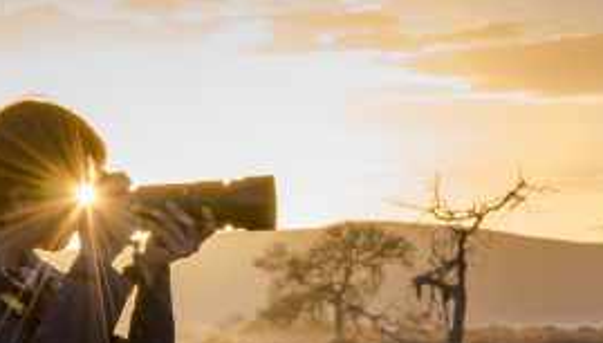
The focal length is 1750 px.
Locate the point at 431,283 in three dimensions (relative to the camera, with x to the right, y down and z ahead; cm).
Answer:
(141, 121, 1894)

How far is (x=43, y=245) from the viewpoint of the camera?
11.9ft

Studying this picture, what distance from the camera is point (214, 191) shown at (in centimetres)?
370

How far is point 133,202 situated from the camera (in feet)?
11.9

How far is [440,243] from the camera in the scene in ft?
80.5

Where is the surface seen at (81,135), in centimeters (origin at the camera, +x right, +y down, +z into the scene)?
(-46, -7, 371)

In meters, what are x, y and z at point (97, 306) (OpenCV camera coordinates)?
(-0.39, 0.26, 3.36)

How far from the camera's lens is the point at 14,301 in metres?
3.39

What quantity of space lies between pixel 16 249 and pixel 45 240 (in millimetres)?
65

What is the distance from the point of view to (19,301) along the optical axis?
3.40m

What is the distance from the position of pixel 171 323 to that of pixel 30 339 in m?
0.32

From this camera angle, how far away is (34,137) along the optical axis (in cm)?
368

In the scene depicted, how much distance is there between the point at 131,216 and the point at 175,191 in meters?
0.13

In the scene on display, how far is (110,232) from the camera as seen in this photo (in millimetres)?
3577

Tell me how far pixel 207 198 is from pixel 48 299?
1.48 feet

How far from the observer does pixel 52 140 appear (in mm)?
3679
